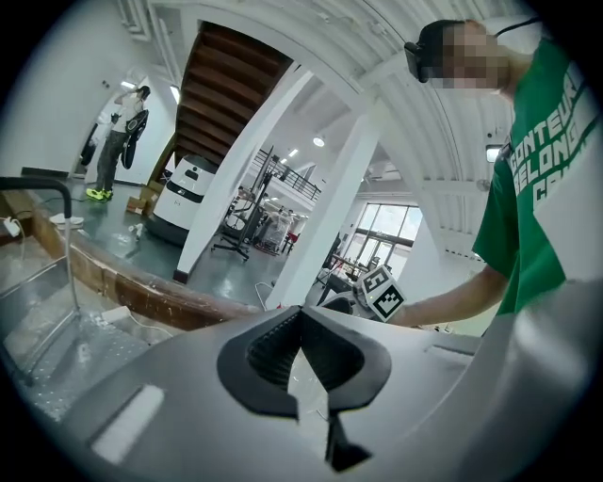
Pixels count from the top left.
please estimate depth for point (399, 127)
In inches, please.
52 inches.
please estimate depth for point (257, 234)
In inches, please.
152 inches.
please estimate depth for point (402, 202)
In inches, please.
223 inches.
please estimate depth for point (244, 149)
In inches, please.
38 inches.
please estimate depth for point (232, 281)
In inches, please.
56 inches.
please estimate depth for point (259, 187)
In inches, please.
78 inches.
